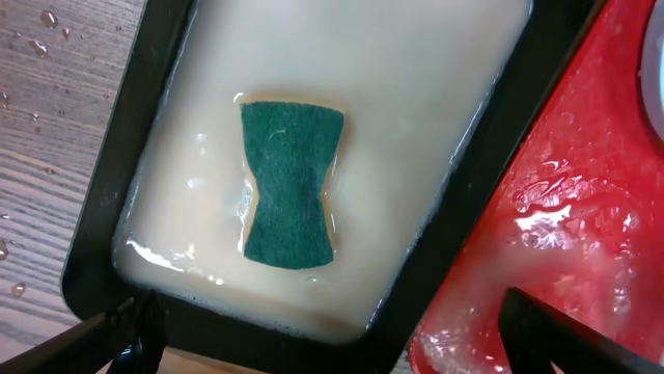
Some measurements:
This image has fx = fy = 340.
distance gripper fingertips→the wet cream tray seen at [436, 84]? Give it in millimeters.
151

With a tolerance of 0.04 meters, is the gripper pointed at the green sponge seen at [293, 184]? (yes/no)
Yes.

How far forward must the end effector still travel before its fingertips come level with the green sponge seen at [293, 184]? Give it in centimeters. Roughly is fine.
9

